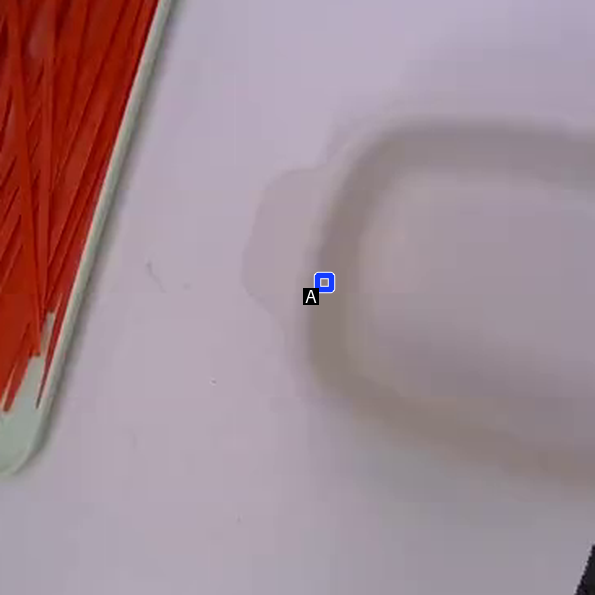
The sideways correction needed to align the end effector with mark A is 0.8 in to the right.
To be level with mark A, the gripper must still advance 8.4 in.
